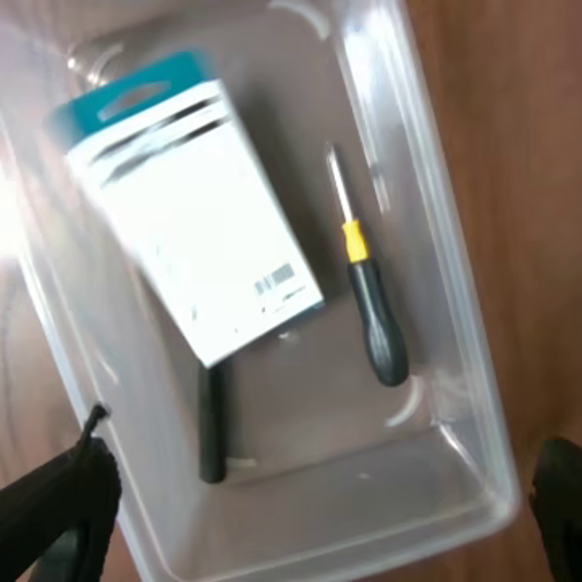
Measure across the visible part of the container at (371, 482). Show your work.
Physical size ≈ 26.9 cm
Edge pixels: (40, 315), (453, 209)
Apparent size = sqrt((453 - 40)^2 + (315 - 209)^2) = 426 px
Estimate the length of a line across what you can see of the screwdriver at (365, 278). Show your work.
Physical size ≈ 15.5 cm
Edge pixels: (328, 146), (396, 385)
Apparent size = sqrt((396 - 328)^2 + (385 - 146)^2) = 248 px
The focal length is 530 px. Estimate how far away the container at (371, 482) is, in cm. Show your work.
Depth = focal length * physical size / apparent size = 530 * 26.9 / 426 = 33.5 cm
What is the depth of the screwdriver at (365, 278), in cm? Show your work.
Depth = focal length * physical size / apparent size = 530 * 15.5 / 248 = 33.1 cm
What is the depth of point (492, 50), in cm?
31.7
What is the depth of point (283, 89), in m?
0.315
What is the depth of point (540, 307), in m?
0.341
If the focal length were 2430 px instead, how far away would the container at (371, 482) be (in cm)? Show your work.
Depth = focal length * physical size / apparent size = 2430 * 26.9 / 426 = 153.4 cm
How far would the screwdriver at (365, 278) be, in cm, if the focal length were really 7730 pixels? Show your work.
Depth = focal length * physical size / apparent size = 7730 * 15.5 / 248 = 483.1 cm
